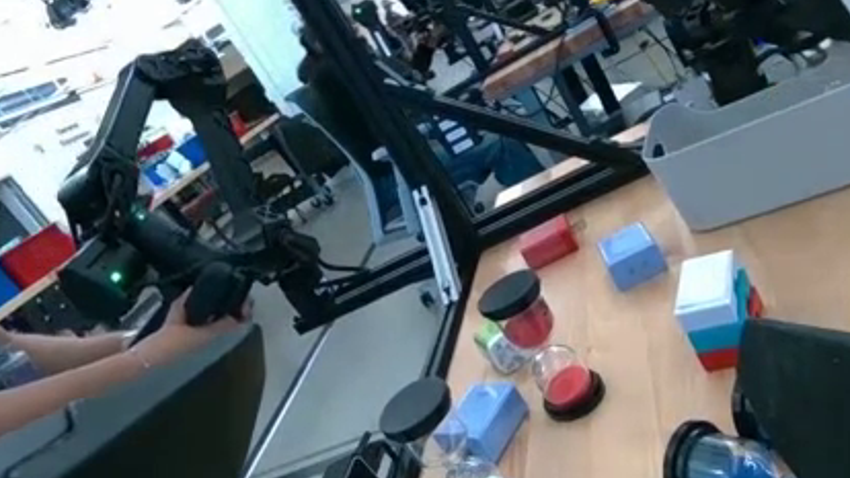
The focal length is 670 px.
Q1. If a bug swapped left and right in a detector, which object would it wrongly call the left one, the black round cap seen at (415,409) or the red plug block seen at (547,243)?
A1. the red plug block

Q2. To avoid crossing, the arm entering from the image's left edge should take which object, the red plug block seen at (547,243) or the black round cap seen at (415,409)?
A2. the black round cap

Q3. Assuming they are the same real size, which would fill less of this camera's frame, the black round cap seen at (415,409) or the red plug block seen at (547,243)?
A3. the red plug block

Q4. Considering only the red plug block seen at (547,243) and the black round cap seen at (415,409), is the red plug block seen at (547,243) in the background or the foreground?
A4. the background

